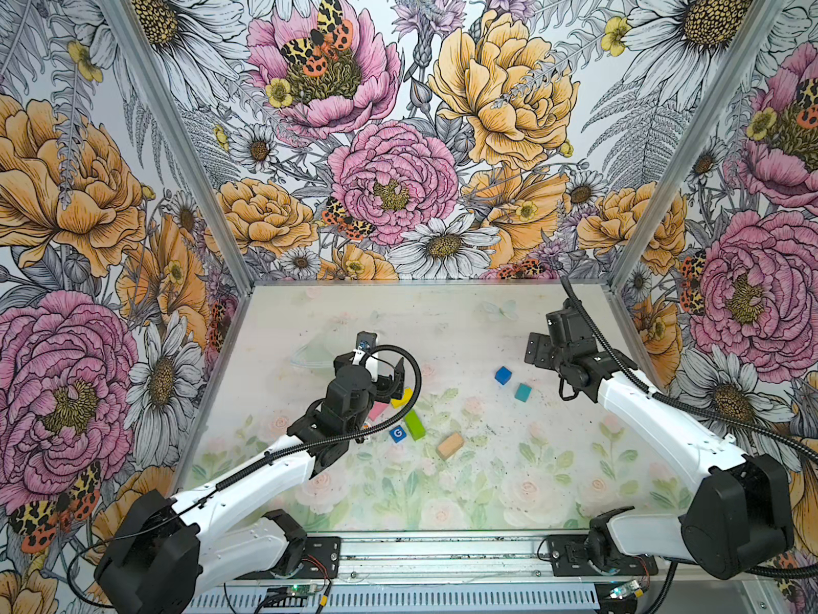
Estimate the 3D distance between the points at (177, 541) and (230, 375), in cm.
67.8
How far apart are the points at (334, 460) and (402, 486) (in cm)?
29.1
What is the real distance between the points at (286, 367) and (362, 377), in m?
0.494
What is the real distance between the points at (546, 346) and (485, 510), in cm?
36.6
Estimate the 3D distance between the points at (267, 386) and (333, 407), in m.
0.429
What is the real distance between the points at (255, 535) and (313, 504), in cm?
23.5
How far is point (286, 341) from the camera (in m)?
1.099
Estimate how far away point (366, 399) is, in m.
0.631
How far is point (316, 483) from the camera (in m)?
0.847
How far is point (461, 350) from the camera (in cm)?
107.4
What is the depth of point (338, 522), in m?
0.800
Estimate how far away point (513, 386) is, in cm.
101.4
